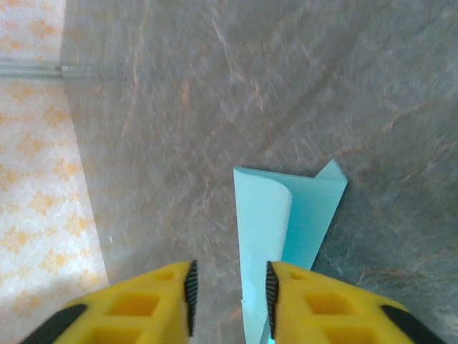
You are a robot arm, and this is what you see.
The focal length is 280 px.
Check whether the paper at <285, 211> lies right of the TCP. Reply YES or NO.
YES

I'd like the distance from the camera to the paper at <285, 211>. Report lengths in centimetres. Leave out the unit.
14.7

